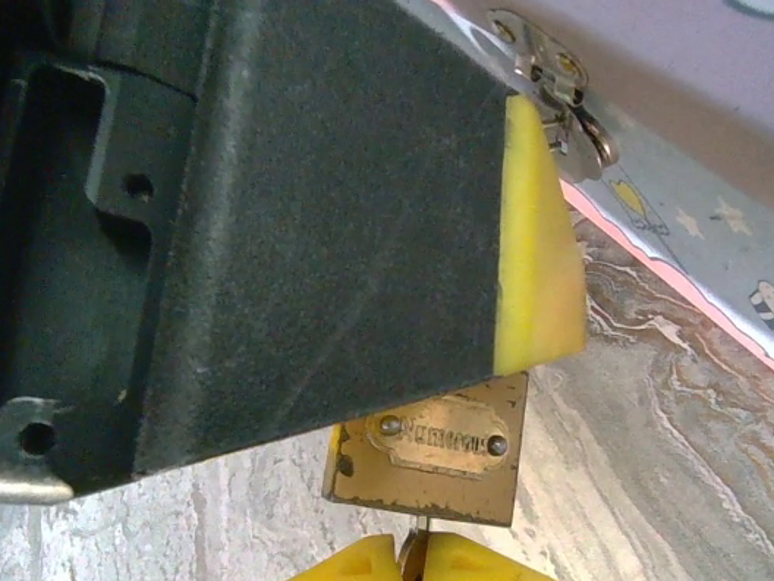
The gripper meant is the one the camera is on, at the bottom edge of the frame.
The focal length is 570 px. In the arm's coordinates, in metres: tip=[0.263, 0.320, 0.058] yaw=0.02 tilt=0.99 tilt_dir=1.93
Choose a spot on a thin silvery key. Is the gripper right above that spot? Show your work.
Thin silvery key: at (415, 545)
Going straight down, the gripper lands at: (414, 569)
Error right in the picture ≈ 0.004 m
Error up in the picture ≈ 0.002 m
Picture right, in the arm's axes = (cos(yaw), sin(yaw)) = (cos(0.02), sin(0.02)) = (1.000, 0.020)
Picture up, in the arm's axes = (-sin(yaw), cos(yaw)) = (-0.020, 1.000)
Move = error right × picture right + error up × picture up = 0.004 × (1.000, 0.020) + 0.002 × (-0.020, 1.000) = (0.004, 0.002) m
New position = tip + move = (0.263, 0.320) + (0.004, 0.002) = (0.267, 0.322) m
Distance to move = √(0.004² + 0.002²) = 0.004 m
Lined up (within 0.02 m)? 0.004 < 0.02, so yes
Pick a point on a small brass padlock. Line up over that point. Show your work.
Small brass padlock: at (436, 448)
Going straight down, the gripper lands at: (414, 569)
Error right in the picture ≈ 0.011 m
Error up in the picture ≈ 0.015 m
Picture right, in the arm's axes = (cos(yaw), sin(yaw)) = (cos(0.02), sin(0.02)) = (1.000, 0.020)
Picture up, in the arm's axes = (-sin(yaw), cos(yaw)) = (-0.020, 1.000)
Move = error right × picture right + error up × picture up = 0.011 × (1.000, 0.020) + 0.015 × (-0.020, 1.000) = (0.011, 0.015) m
New position = tip + move = (0.263, 0.320) + (0.011, 0.015) = (0.274, 0.335) m
Distance to move = √(0.011² + 0.015²) = 0.019 m
Already lined up (within 0.02 m)? 0.019 < 0.02, so yes
